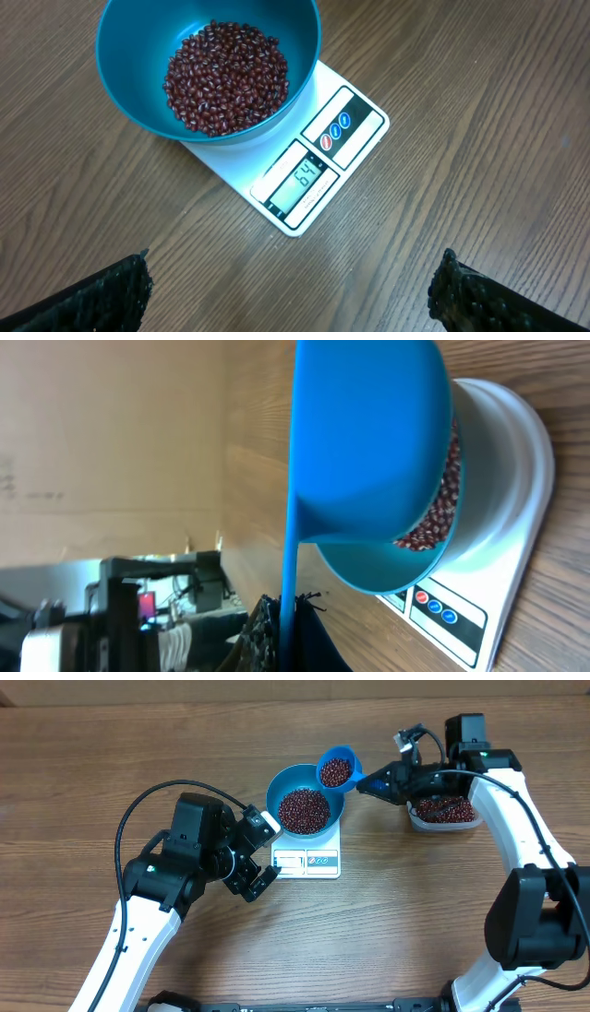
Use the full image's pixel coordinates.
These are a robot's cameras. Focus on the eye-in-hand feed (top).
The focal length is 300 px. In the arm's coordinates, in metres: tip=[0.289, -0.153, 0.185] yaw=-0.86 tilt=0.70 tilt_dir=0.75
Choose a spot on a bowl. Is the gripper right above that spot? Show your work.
Bowl: at (124, 87)
Going straight down, the gripper lands at: (300, 252)
Offset right in the image ≈ -0.138 m
Offset up in the image ≈ 0.124 m
Image right, in the arm's axes = (cos(yaw), sin(yaw)) = (cos(-0.86), sin(-0.86)) = (0.652, -0.758)
Image up, in the arm's axes = (-sin(yaw), cos(yaw)) = (0.758, 0.652)
Move = offset right × image right + offset up × image up = -0.138 × (0.652, -0.758) + 0.124 × (0.758, 0.652) = (0.004, 0.185) m
Target = tip + move = (0.289, -0.153) + (0.004, 0.185) = (0.293, 0.032) m
Distance to move = √(0.004² + 0.185²) = 0.185 m
Lined up (within 0.02 m)? 0.185 ≥ 0.02, so no
